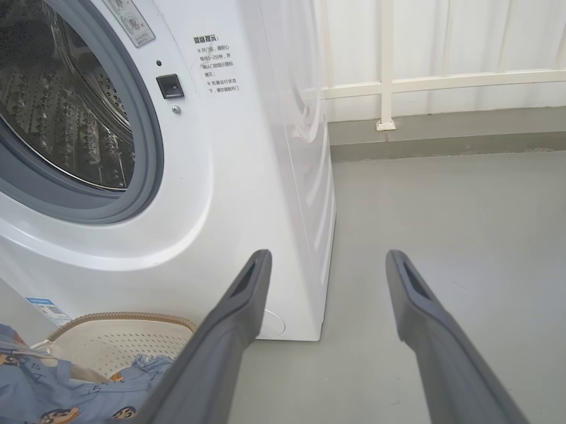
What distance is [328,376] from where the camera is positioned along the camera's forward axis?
1.519ft

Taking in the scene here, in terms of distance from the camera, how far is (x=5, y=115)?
440mm

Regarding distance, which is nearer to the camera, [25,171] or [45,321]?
[25,171]

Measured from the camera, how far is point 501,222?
64.4 cm

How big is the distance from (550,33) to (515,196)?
0.57 meters

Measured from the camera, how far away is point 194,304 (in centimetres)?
48.6

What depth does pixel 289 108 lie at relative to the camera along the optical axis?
1.137 feet

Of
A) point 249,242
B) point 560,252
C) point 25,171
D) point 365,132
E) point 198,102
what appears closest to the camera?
point 198,102

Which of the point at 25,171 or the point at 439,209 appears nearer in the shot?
the point at 25,171

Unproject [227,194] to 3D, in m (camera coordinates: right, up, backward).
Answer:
(-0.061, 0.020, -0.333)

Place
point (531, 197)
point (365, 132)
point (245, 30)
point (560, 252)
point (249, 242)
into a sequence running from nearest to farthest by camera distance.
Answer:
point (245, 30), point (249, 242), point (560, 252), point (531, 197), point (365, 132)

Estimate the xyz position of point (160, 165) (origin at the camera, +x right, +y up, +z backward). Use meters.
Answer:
(-0.139, 0.053, -0.354)

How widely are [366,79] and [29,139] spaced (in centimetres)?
94.1

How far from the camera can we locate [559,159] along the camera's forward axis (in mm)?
803

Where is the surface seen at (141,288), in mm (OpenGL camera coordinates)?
(-220, -120, -484)

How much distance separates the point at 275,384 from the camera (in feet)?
1.55

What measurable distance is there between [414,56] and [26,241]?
112.8cm

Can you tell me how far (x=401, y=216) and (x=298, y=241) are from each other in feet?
1.58

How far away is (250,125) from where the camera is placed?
0.910 feet

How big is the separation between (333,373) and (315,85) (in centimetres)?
49.9

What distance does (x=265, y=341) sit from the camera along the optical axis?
537 mm

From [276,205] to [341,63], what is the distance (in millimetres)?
879
